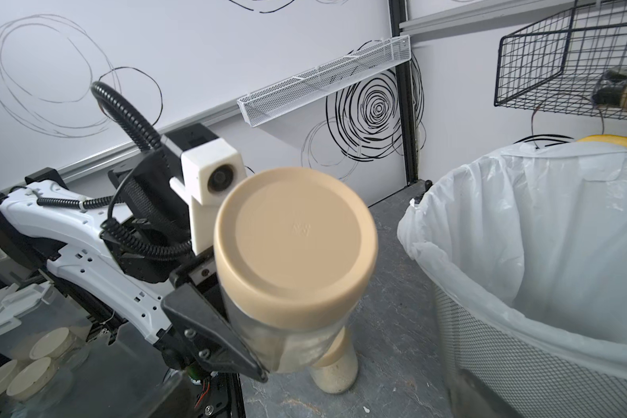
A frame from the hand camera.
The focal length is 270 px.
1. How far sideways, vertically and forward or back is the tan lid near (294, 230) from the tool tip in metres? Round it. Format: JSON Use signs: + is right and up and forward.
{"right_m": -0.01, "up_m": 0.03, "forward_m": 0.05}
